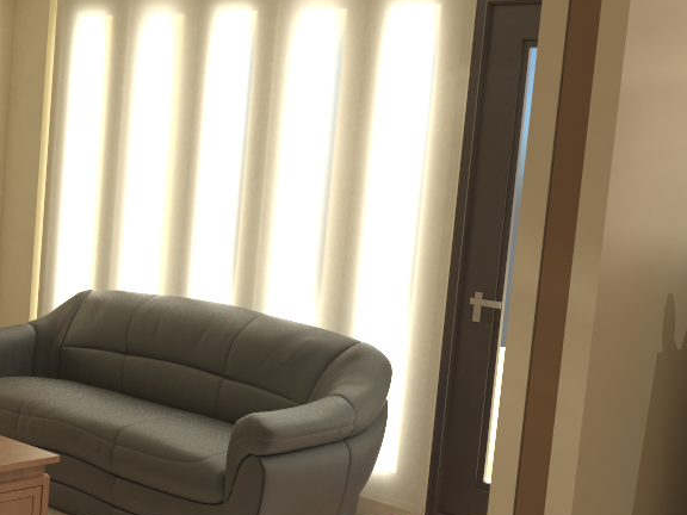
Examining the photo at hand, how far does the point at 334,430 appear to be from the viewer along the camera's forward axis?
13.9ft

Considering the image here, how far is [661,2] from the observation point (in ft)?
4.08

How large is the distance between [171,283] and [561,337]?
15.4 feet

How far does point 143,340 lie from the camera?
207 inches

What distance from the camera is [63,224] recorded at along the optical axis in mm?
6308

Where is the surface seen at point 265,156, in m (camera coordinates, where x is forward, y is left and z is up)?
(5.34, 0.39, 0.50)

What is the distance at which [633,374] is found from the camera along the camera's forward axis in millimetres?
1308

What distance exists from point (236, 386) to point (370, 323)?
0.68 meters

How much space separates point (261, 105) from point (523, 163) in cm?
149

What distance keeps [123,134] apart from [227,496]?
2629 millimetres

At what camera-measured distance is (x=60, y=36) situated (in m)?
6.34

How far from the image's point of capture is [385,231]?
16.0 ft

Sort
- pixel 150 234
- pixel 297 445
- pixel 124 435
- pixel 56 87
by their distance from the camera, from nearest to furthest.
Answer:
pixel 297 445 → pixel 124 435 → pixel 150 234 → pixel 56 87

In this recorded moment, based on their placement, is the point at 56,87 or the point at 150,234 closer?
the point at 150,234

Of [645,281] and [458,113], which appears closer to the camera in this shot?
[645,281]

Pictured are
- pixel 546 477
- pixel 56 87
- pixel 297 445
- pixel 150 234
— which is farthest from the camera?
pixel 56 87

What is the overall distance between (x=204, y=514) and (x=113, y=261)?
2270 mm

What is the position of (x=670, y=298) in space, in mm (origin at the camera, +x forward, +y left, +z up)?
(1380, -433, -54)

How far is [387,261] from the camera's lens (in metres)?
4.87

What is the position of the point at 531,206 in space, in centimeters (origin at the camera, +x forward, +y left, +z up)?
(125, -22, 6)

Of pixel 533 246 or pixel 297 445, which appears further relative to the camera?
pixel 297 445

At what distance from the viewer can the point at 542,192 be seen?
1.24m

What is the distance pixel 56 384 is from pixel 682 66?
14.3ft
